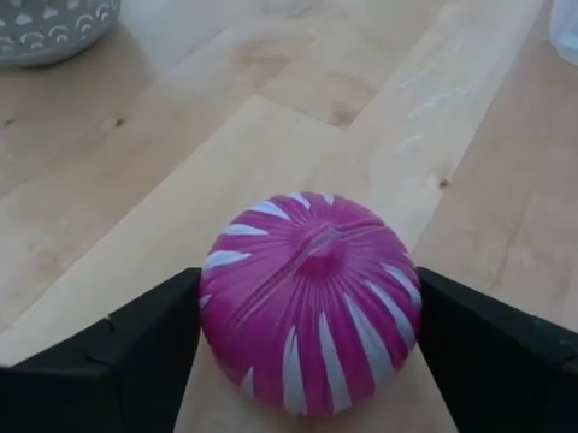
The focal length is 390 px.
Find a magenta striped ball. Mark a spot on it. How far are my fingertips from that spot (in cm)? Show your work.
Where the fingertips would meet: pixel (308, 288), depth ≈ 11.0 cm
Magenta striped ball: pixel (311, 302), depth ≈ 7.9 cm
Forward = object depth - fingertip depth = 7.9 - 11.0 = -3.1 cm
Right of the fingertips ≈ -0.2 cm
Down from the fingertips ≈ -0.2 cm
Total distance = √(forward² + right² + down²) = √((-3.1)² + (-0.2)² + (-0.2)²) = 3.1 cm
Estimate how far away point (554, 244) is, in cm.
13.2
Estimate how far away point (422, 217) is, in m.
0.139
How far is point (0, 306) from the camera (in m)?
0.122
